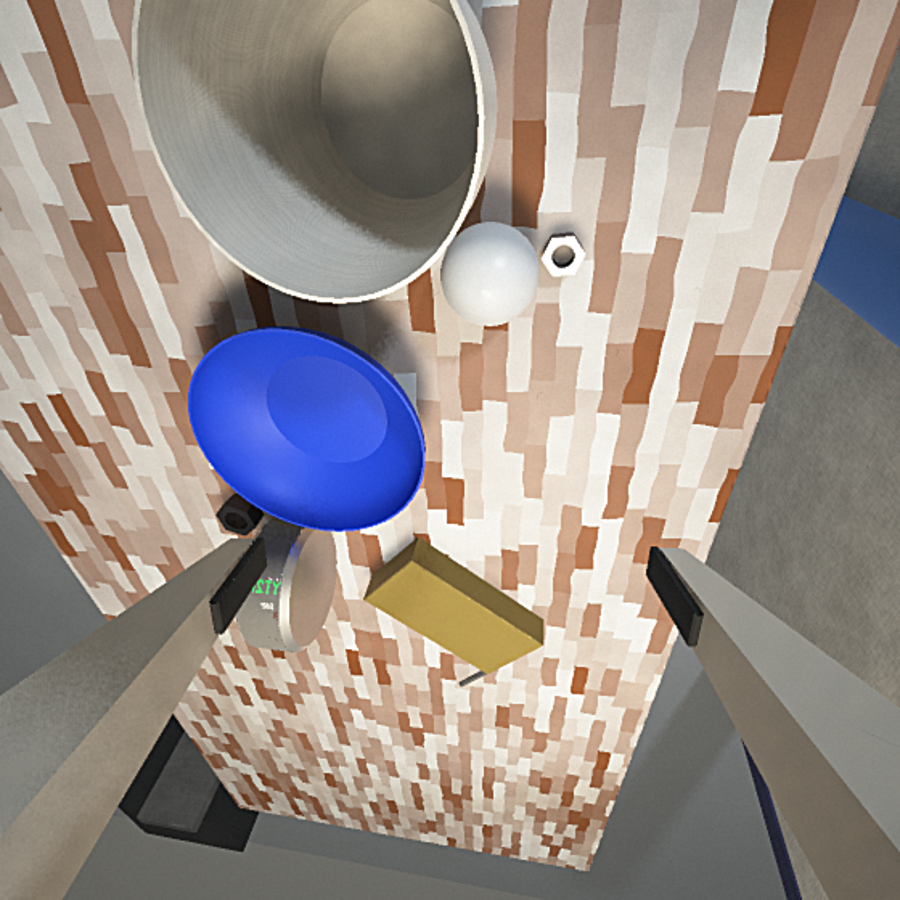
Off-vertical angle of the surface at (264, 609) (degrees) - 61 deg
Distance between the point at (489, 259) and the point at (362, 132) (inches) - 3.0 inches
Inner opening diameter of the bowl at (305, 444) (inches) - 5.0 inches
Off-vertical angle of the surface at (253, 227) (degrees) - 1 deg
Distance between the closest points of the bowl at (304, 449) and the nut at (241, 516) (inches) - 1.9 inches
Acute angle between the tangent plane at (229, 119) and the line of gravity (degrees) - 2 deg
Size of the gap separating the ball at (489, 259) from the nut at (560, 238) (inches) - 0.2 inches
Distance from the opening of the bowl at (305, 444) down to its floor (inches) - 1.2 inches
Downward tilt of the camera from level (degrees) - 53 deg
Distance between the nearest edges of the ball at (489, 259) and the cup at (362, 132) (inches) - 0.5 inches
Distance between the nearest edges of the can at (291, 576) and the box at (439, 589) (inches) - 0.9 inches
